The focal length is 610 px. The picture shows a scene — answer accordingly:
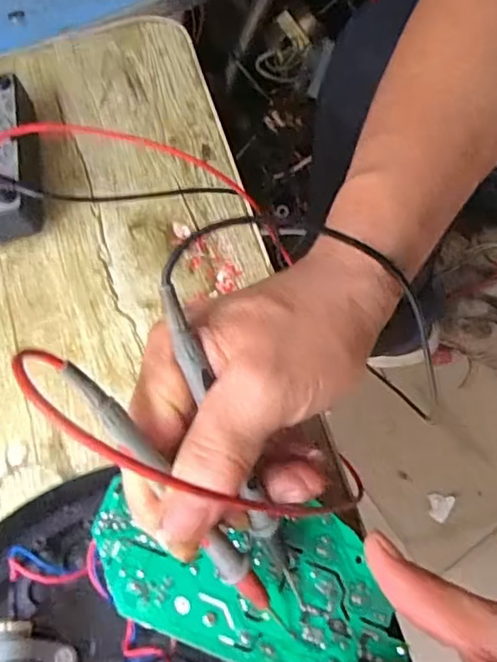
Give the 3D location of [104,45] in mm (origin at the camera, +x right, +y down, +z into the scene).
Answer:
(-107, -213, 444)

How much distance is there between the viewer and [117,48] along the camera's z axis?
441mm

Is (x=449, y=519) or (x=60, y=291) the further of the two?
(x=449, y=519)

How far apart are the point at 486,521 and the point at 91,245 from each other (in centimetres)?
61.1

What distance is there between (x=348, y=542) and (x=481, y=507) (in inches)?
22.13

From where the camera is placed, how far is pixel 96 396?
0.710 feet

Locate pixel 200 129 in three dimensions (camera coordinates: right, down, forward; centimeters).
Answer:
(-3.3, -13.9, 40.9)

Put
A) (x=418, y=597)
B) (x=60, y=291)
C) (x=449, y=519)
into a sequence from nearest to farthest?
(x=418, y=597) < (x=60, y=291) < (x=449, y=519)

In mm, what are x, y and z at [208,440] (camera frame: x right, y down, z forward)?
(-14, 39, 221)

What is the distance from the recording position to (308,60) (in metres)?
0.781

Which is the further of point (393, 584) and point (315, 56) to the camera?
point (315, 56)

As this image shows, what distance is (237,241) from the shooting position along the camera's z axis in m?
0.374

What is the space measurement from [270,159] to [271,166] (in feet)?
0.033

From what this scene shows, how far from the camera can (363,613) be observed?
10.33 inches

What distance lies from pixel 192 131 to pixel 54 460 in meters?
0.229

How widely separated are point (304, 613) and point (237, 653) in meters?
0.032

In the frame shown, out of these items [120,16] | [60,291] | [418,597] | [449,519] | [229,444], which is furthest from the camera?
[449,519]

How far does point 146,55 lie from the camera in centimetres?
43.6

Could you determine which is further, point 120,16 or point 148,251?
point 120,16

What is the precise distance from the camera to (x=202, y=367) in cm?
23.0

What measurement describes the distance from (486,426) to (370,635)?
1.983 feet

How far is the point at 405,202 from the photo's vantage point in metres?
0.261

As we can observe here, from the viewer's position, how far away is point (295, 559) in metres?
0.271
